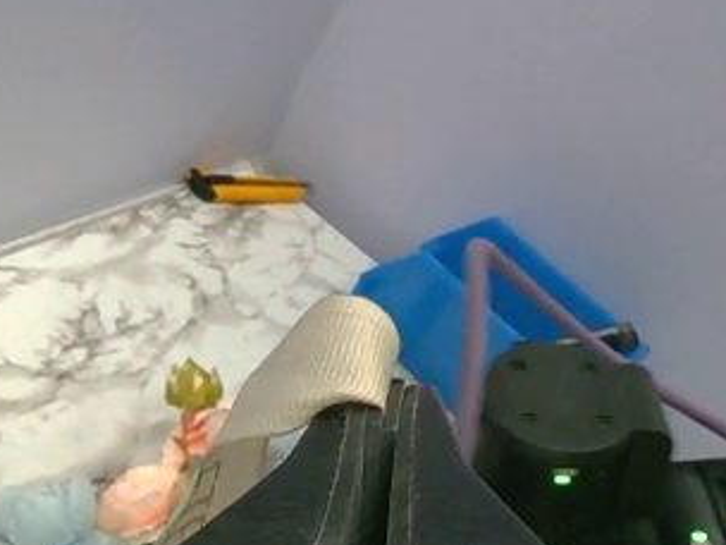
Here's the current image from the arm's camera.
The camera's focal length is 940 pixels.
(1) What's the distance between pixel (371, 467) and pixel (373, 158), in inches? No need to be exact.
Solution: roughly 36 in
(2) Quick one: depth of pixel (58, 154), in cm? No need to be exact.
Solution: roughly 76 cm
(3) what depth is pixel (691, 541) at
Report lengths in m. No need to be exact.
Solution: roughly 0.36 m
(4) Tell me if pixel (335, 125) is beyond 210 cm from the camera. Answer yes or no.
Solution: no
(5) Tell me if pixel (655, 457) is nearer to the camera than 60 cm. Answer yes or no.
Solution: yes
